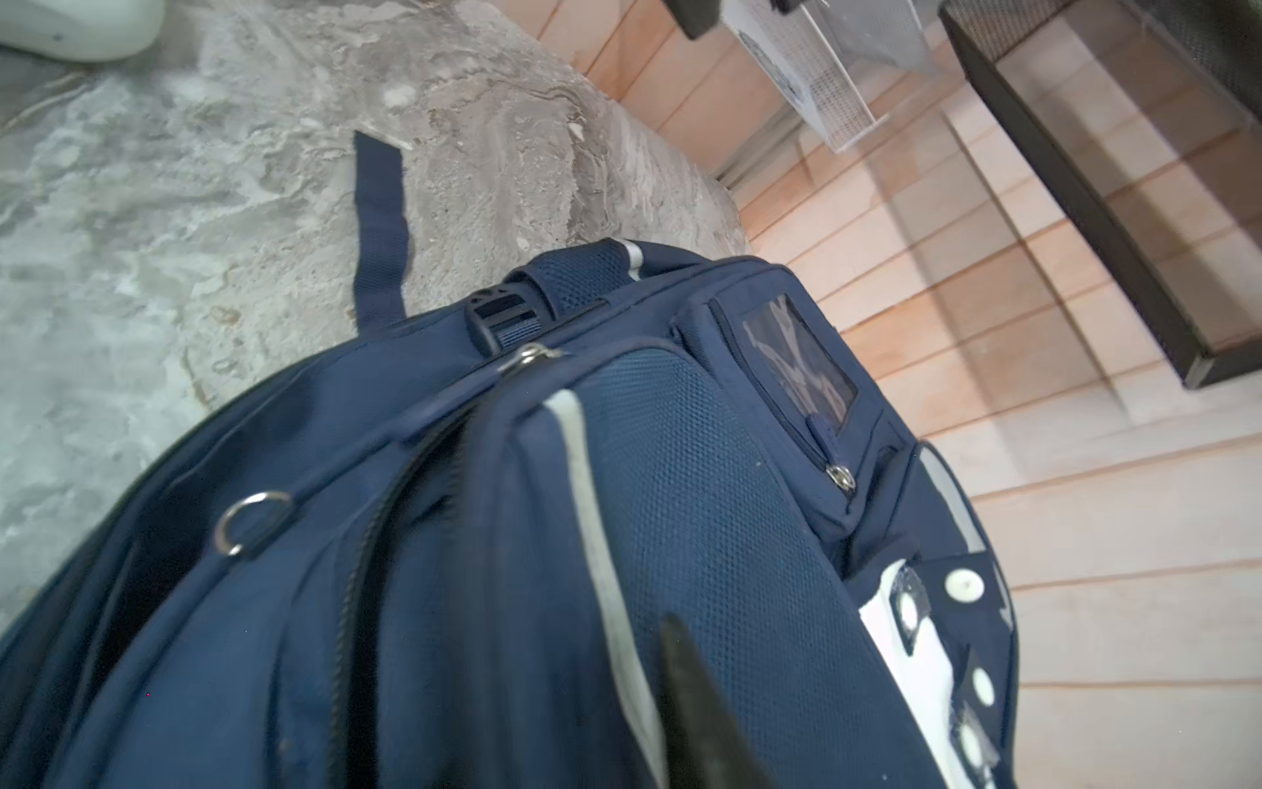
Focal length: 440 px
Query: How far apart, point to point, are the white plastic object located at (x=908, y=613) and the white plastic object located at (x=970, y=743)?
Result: approximately 5.7 centimetres
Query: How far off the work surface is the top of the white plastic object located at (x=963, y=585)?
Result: approximately 13.8 centimetres
